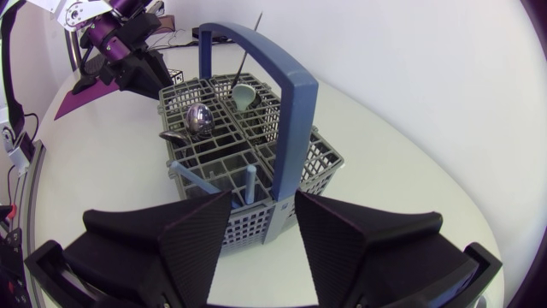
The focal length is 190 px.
Relative to the camera, is the spot at pixel (352, 17) farther off than the metal spoon at (198, 119)?
a) No
b) Yes
Answer: b
what depth is the spot at pixel (317, 144) at
a) 59.3cm
b) 33.7cm
c) 10.9cm
d) 19.2cm
Answer: d
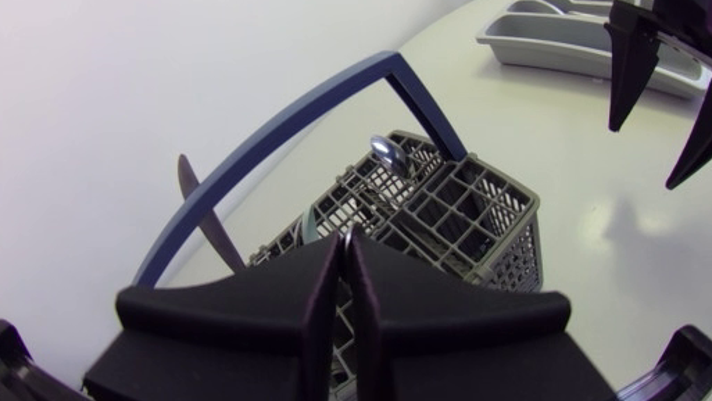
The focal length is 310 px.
Relative to the camera, is the tray at (580, 21) farther off than the spot at pixel (446, 133)?
a) No
b) Yes
Answer: b
what depth is the spoon at (386, 153) at
a) 20.8cm
b) 211.6cm
c) 97.7cm
d) 45.1cm
Answer: a
